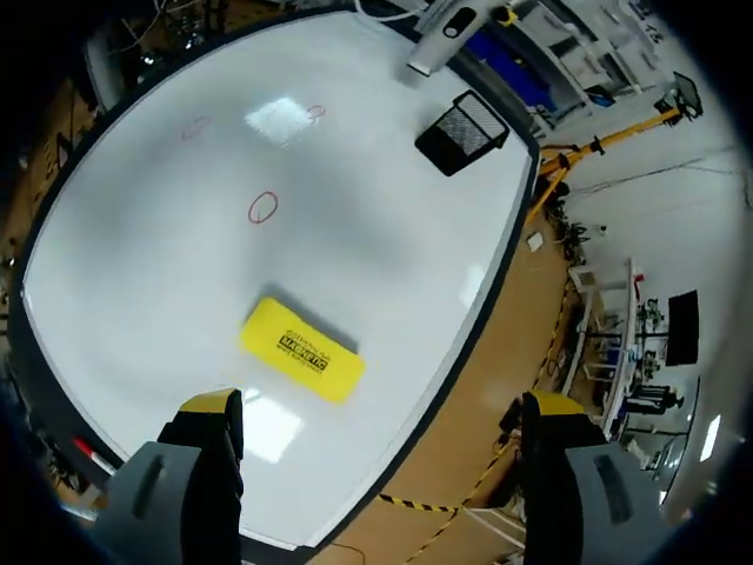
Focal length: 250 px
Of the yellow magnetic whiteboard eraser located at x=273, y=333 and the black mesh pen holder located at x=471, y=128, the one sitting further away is the black mesh pen holder.
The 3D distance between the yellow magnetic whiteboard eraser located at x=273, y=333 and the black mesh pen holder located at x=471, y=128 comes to 30.7 cm.
